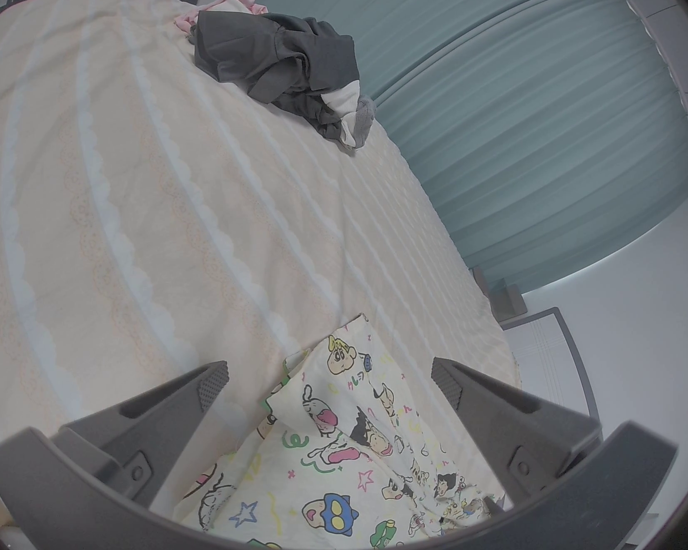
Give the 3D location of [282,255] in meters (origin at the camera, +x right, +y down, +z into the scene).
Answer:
(-0.063, -0.019, 0.216)

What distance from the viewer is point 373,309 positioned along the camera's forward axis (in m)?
0.304

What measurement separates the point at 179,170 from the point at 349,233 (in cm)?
24.1

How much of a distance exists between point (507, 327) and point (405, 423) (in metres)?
1.443

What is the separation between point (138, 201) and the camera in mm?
119

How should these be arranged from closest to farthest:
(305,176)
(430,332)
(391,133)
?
1. (305,176)
2. (430,332)
3. (391,133)

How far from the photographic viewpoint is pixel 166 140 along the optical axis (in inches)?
5.79

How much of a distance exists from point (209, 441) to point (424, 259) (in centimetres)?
58.7

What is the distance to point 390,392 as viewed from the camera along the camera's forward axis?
0.254 m

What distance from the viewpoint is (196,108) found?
182 mm

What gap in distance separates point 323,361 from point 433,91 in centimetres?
154.6

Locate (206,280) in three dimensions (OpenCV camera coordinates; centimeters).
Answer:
(-10.7, 0.6, 14.9)

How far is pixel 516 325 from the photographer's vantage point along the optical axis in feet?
4.025

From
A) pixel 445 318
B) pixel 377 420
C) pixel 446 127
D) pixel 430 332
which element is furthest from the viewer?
pixel 446 127

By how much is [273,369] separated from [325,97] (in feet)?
1.481

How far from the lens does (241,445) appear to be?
122mm

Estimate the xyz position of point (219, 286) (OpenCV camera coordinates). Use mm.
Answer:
(-99, 10, 157)

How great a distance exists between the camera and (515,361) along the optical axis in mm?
885

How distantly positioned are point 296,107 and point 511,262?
172.2cm

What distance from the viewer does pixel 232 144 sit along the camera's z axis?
0.210m

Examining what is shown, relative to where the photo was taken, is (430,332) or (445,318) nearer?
(430,332)

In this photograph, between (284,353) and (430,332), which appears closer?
(284,353)

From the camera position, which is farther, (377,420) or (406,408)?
(406,408)
